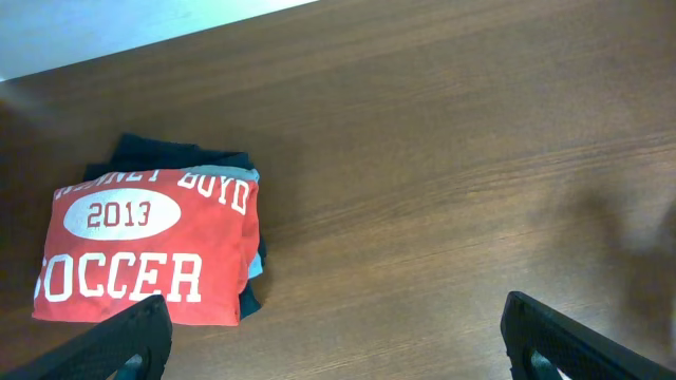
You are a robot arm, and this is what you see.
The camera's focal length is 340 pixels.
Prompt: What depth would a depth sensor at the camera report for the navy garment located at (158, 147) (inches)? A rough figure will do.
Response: 21

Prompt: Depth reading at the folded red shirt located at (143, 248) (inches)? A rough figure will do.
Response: 15

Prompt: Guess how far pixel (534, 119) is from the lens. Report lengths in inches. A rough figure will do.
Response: 20

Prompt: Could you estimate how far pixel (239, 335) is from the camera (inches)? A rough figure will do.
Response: 18

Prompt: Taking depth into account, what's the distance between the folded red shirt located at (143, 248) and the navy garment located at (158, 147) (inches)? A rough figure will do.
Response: 9

